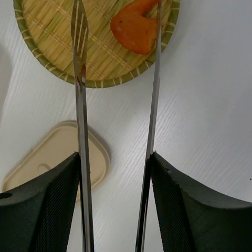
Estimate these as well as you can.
Left or right: which way must the jaws travel to line up with the round woven plate located at (51, 31)?
Answer:
left
What is the projected distance from the fingertips to the round woven plate located at (51, 31) along the approach direction, in mm?
Answer:
156 millimetres
